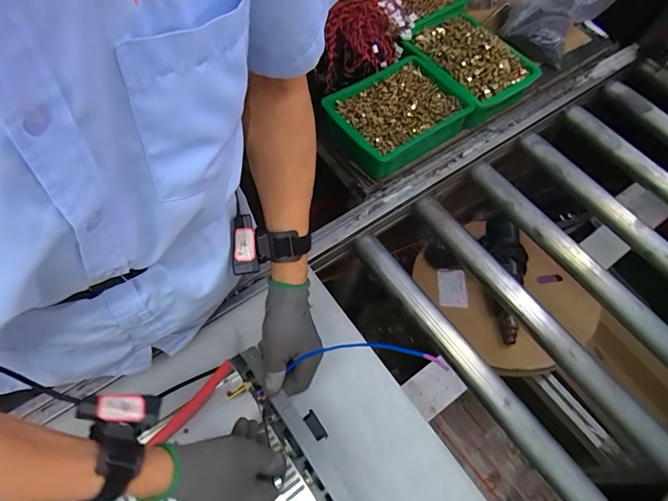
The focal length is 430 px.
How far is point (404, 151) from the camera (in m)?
0.787
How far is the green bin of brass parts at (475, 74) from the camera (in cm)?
87.8
